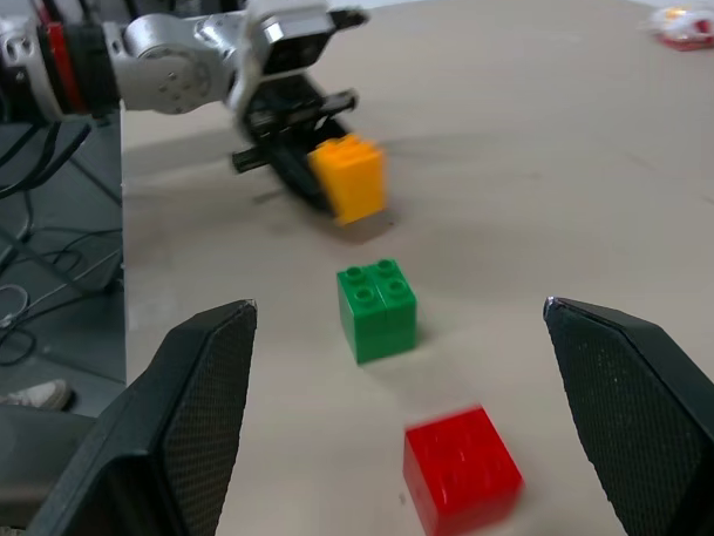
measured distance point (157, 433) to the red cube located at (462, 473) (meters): 0.11
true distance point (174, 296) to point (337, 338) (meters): 0.10
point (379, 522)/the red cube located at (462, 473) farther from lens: point (379, 522)
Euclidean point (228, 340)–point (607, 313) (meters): 0.07
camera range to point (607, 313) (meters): 0.08
